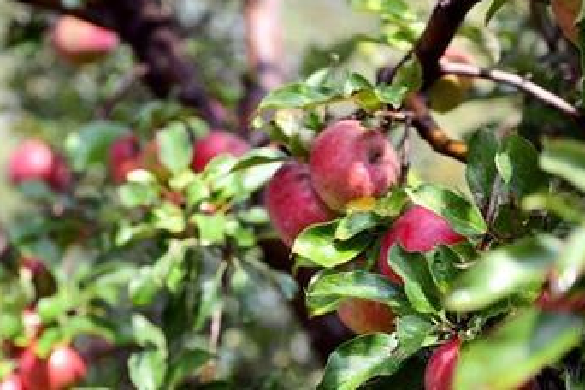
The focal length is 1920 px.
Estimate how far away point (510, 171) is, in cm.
124.6
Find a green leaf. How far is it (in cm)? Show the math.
Location: (503, 274)
Endpoints: (445, 303), (560, 242)
Span in pixels = sqrt((560 - 445)^2 + (303 - 242)^2) = 130 px
True span ≈ 6.5 cm
Distance from the camera = focal length * true span / span in pixels = 1920 * 6.5 / 130 = 96.0 cm
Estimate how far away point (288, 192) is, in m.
1.385
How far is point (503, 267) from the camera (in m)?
0.958
